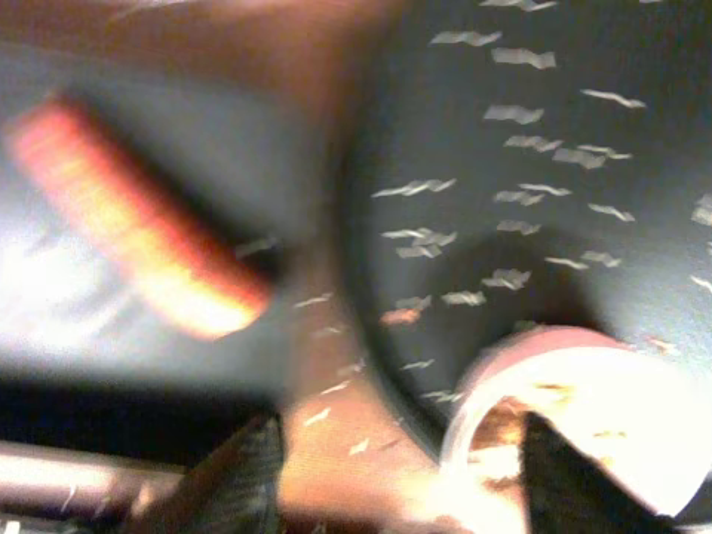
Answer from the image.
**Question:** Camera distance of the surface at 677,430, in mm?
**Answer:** 238 millimeters

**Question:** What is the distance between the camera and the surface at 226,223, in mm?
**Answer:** 241 millimeters

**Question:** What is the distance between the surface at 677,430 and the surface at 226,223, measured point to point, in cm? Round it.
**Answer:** 26 centimeters

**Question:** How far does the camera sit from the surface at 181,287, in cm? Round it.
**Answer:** 23 centimeters

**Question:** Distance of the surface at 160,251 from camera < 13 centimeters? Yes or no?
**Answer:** No

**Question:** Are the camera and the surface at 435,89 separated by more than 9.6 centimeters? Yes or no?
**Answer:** Yes

